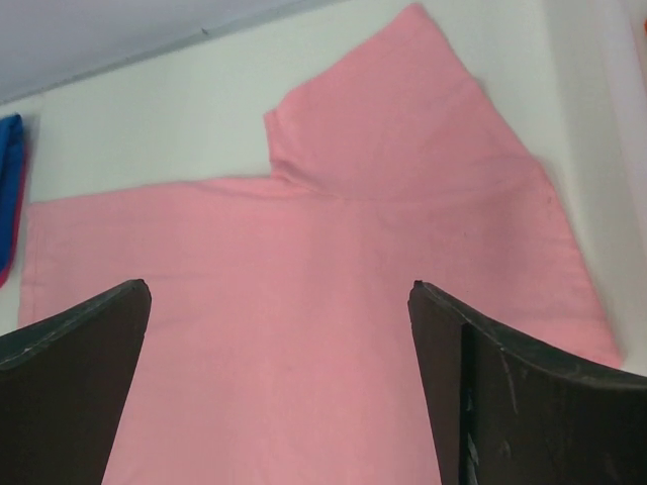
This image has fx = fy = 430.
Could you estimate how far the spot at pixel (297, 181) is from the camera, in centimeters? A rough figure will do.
39 centimeters, roughly.
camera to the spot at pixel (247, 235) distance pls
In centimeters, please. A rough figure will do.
It's about 40 centimeters away.
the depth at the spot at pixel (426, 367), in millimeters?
130 millimeters.
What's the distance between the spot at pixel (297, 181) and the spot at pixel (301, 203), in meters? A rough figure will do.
I get 0.02 meters.
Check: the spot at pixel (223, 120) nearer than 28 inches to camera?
yes
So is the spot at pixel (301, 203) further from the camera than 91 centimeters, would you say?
no
